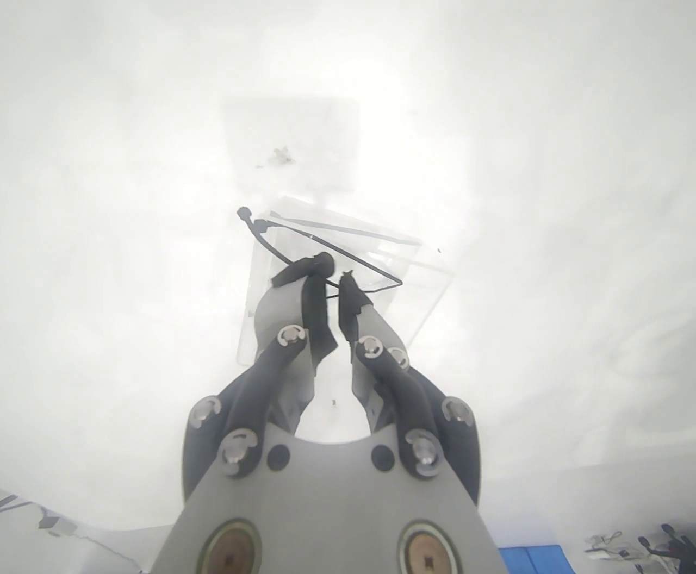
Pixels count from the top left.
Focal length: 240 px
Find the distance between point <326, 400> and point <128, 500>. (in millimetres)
Straight line: 341 millimetres.
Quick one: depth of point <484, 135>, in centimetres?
That's 12.3 centimetres.
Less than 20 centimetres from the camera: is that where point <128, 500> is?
no
